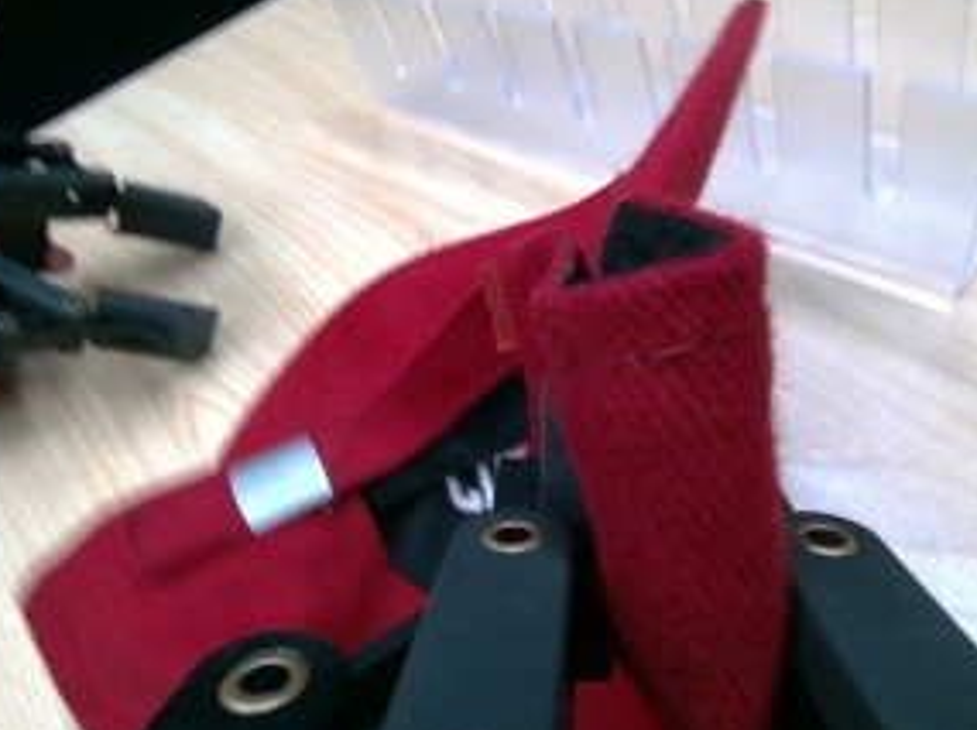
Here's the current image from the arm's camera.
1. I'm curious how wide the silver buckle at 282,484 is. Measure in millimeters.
About 27 mm.
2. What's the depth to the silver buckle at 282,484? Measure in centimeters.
About 22.4 cm.
